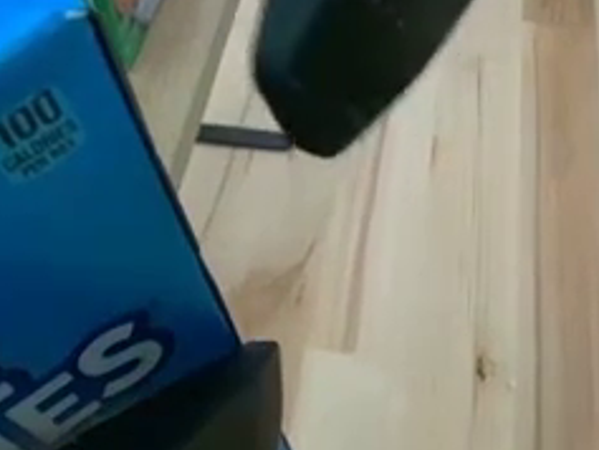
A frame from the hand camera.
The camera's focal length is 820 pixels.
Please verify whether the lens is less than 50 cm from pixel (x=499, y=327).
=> yes
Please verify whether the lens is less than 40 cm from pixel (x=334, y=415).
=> yes
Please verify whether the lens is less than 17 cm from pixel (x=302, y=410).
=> no
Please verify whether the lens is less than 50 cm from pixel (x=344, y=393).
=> yes
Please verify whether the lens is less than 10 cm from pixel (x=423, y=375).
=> no
